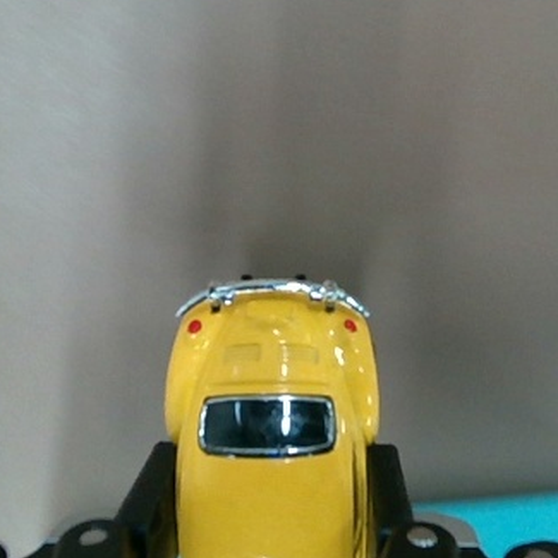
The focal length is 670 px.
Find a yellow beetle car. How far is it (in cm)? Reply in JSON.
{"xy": [270, 383], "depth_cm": 13.2}
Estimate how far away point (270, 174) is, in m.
0.27
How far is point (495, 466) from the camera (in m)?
0.34
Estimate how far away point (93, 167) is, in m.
0.26
